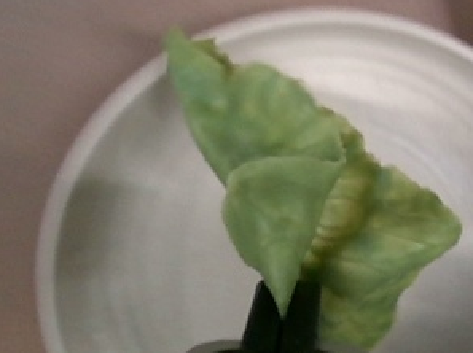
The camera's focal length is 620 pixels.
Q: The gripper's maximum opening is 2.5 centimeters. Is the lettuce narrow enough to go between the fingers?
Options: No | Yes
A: No
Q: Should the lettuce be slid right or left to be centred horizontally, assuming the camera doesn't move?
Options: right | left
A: left
